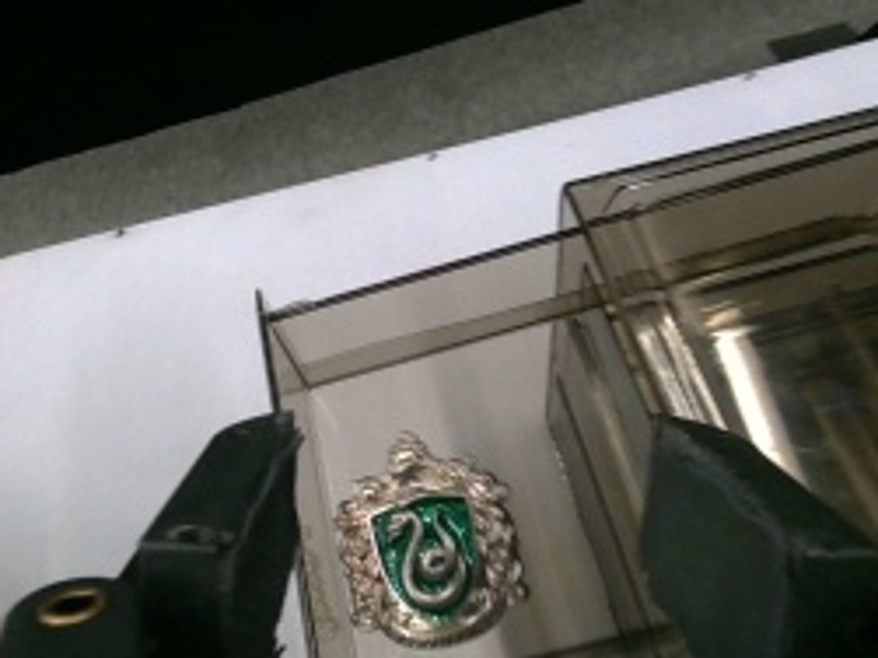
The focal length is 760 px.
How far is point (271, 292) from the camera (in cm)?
27.8
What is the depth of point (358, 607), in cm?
15.0
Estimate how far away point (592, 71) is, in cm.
107.7
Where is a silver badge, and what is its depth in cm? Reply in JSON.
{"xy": [428, 544], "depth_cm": 14.4}
